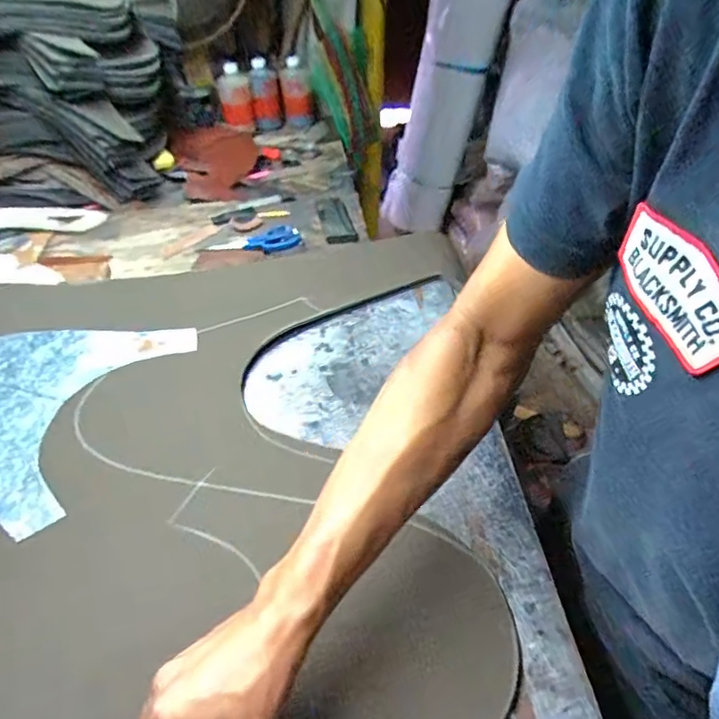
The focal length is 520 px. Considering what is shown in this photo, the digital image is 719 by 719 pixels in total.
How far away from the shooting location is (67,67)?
0.830 metres

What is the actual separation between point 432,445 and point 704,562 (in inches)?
6.41

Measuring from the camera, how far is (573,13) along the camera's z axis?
1.866 meters

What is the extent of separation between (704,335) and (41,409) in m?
0.637

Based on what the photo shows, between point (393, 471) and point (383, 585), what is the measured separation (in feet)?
0.507

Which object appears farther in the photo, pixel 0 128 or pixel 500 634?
pixel 0 128

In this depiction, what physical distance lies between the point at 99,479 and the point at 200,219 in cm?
58.6

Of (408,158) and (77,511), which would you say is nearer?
(77,511)

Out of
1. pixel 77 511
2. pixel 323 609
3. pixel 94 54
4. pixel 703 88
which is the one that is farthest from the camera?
pixel 94 54

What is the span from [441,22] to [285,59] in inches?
47.80

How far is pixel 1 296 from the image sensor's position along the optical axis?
0.735 m

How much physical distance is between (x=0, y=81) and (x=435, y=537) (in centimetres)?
96.9

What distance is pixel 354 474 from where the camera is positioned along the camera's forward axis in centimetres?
35.8

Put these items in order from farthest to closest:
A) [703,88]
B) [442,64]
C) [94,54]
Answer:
[442,64] > [94,54] > [703,88]

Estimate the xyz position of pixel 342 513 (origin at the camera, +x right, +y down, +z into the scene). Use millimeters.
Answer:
(-12, 102, 344)

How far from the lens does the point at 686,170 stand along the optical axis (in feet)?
0.733

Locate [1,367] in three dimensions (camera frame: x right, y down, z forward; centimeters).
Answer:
(-44.3, 0.9, 63.8)

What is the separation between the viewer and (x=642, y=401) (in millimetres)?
283

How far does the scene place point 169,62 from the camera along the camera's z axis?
107.8 cm

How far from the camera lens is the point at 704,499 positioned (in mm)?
257

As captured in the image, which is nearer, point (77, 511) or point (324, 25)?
point (77, 511)

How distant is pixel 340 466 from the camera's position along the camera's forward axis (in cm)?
37.4

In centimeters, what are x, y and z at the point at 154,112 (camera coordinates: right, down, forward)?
(-41.2, -49.6, 103.9)
